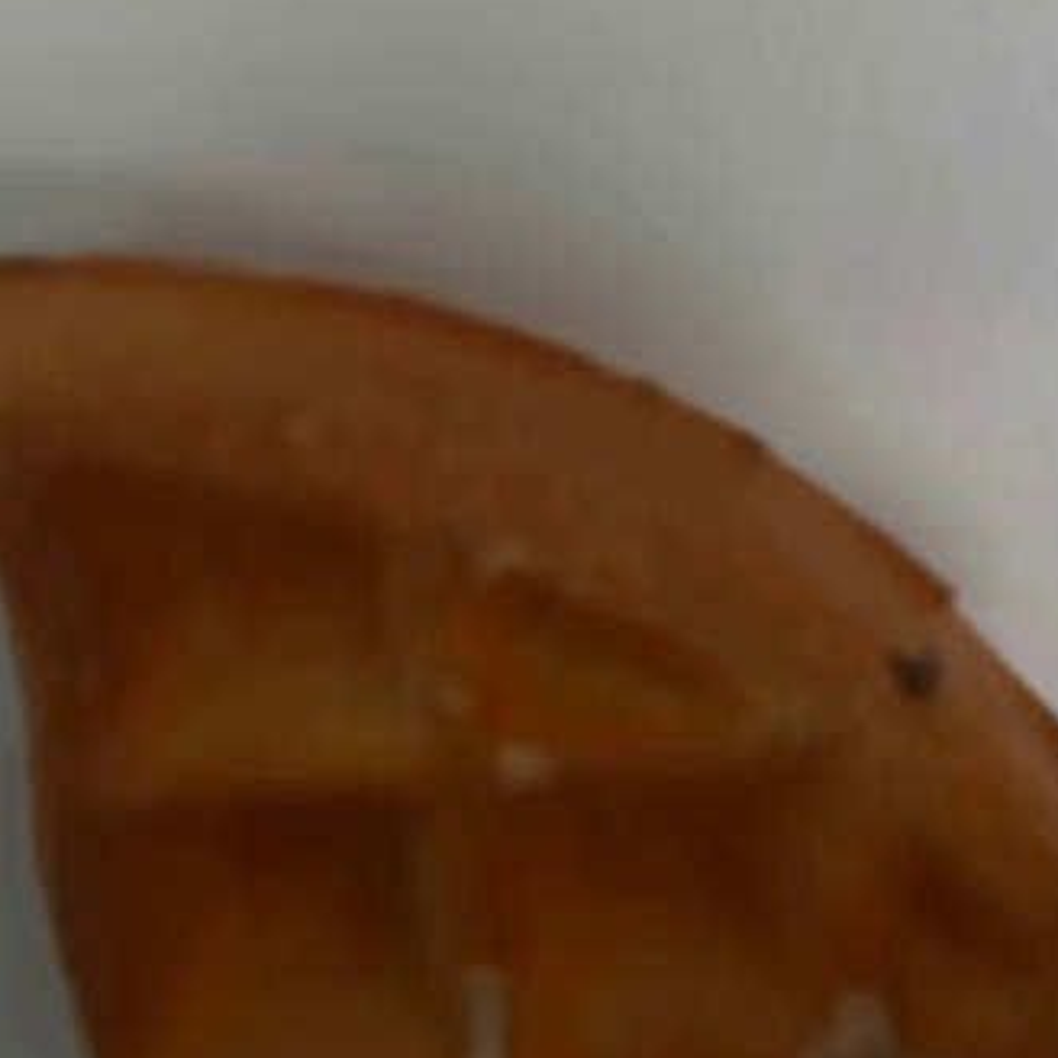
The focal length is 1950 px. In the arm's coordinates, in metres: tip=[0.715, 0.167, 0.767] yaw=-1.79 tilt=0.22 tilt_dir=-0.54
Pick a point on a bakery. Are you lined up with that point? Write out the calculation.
Bakery: pixel (546, 827)
Where the gripper would land: (584, 987)
Offset right in the picture ≈ -0.003 m
Offset up in the picture ≈ 0.015 m
Picture right, in the arm's axes = (cos(yaw), sin(yaw)) = (cos(-1.79), sin(-1.79)) = (-0.217, -0.976)
Picture up, in the arm's axes = (-sin(yaw), cos(yaw)) = (0.976, -0.217)
Move = offset right × picture right + offset up × picture up = -0.003 × (-0.217, -0.976) + 0.015 × (0.976, -0.217) = (0.015, 0.000) m
New position = tip + move = (0.715, 0.167) + (0.015, 0.000) = (0.730, 0.167) m
Distance to move = √(0.015² + 0.000²) = 0.015 m
Lined up (within 0.02 m)? 0.015 < 0.02, so yes
